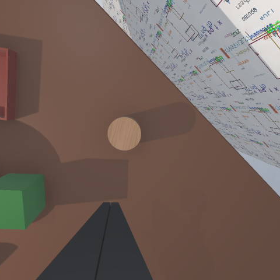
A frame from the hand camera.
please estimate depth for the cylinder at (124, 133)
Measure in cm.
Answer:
Around 24 centimetres
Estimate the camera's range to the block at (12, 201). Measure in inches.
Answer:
Around 9 inches
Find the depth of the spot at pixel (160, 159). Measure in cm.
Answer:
Around 28 centimetres
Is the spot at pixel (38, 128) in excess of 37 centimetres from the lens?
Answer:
No
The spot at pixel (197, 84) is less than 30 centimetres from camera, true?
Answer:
No
